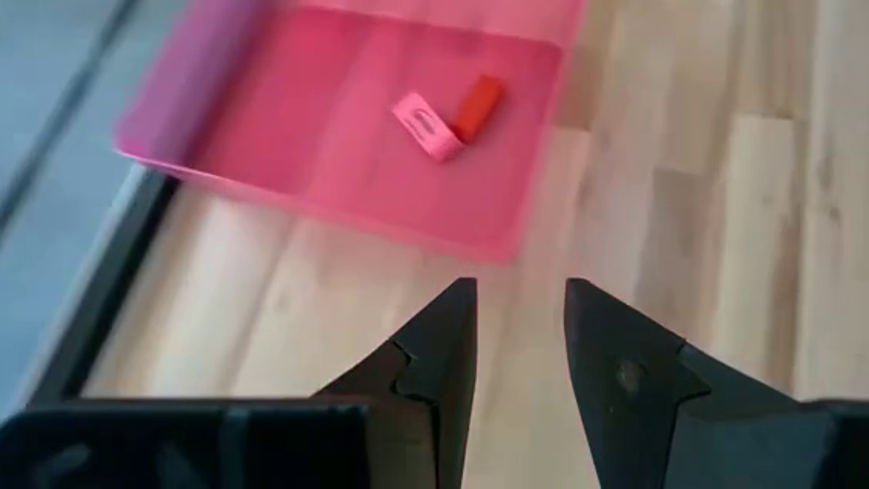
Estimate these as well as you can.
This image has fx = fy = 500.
Suppose you drive the end effector forward by 0.41 m. Would you still come up short of the pink eraser at 423,124?
[a] No
[b] Yes
Answer: a
right of the claw: the red eraser at 478,103?
[a] Yes
[b] No
Answer: b
Advance the TCP 0.1 m along its approach direction: would it remain short of the red eraser at 478,103?
[a] Yes
[b] No
Answer: a
